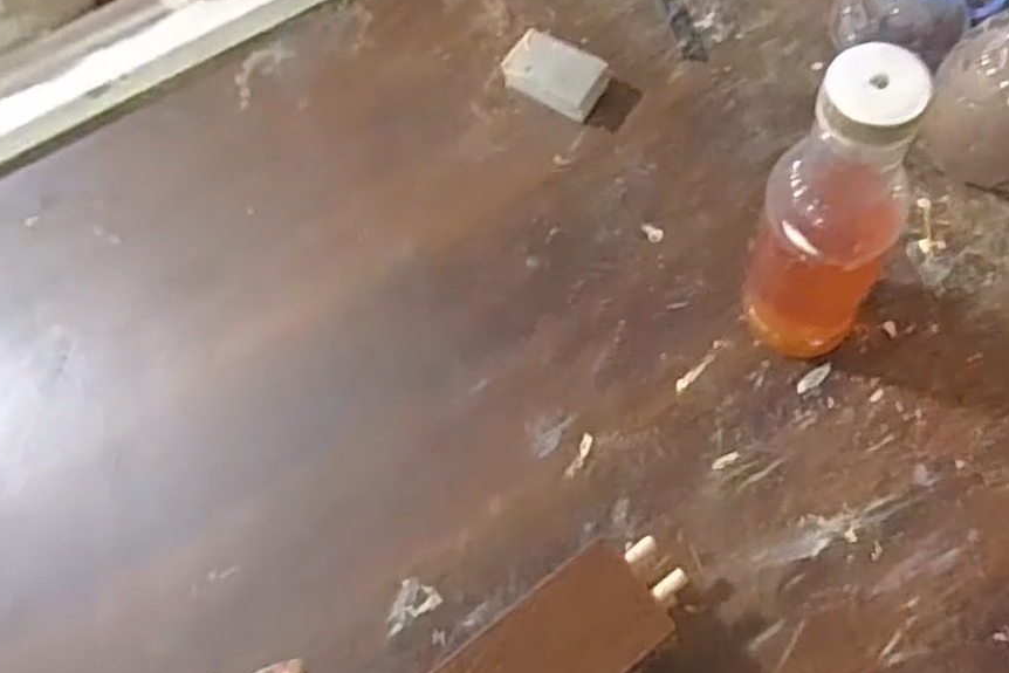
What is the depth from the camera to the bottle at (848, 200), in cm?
42.6
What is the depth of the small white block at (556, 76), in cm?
57.5
